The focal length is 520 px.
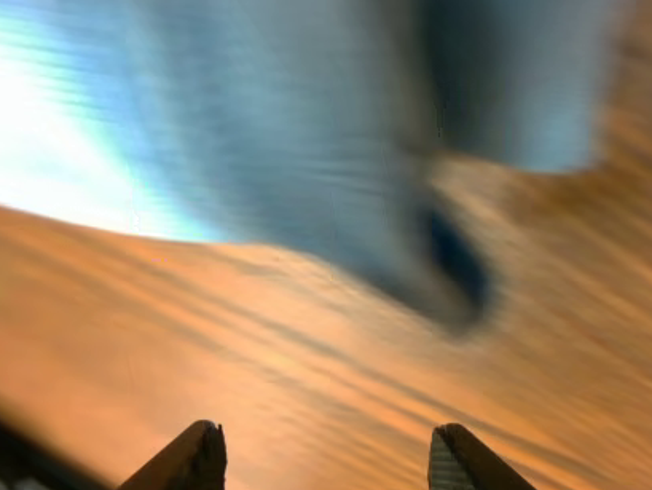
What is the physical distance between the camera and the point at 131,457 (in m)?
0.243

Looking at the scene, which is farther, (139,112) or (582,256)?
(139,112)

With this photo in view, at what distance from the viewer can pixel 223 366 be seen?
178 mm

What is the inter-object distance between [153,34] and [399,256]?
77mm

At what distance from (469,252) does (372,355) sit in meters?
0.046

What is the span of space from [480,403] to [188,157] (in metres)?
0.105

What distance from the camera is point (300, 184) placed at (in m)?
0.127

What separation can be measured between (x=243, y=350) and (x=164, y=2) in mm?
104

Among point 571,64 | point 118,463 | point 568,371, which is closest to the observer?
point 571,64

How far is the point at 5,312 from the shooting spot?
0.212 m

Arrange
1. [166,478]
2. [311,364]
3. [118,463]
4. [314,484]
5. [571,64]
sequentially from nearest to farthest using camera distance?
[166,478] → [571,64] → [311,364] → [314,484] → [118,463]

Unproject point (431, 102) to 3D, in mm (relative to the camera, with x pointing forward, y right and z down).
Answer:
(106, 21, -29)

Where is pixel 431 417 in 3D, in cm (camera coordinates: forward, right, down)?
(15.6, 3.2, 5.2)

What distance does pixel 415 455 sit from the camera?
16.8cm

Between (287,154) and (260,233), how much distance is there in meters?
0.026

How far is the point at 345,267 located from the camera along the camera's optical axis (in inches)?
5.38

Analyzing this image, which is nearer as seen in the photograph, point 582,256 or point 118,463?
point 582,256

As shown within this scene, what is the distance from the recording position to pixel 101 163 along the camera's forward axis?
147 millimetres

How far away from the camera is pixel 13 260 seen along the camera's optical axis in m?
0.189

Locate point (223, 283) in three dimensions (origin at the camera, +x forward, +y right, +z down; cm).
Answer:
(15.6, -3.1, 1.2)

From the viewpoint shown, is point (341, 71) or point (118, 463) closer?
point (341, 71)

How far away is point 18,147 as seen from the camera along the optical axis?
15.5 centimetres

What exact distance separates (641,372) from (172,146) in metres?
0.128
